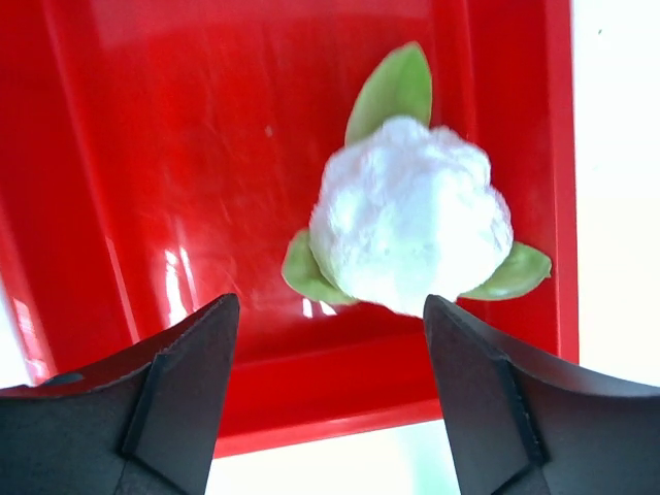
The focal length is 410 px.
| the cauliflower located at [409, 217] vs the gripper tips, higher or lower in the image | higher |
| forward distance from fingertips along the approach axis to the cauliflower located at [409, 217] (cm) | 6.2 |
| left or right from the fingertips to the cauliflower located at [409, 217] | right |
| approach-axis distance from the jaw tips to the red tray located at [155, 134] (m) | 0.138 |
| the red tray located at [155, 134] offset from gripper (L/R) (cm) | 11.0 to the left |
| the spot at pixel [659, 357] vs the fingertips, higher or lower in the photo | lower |
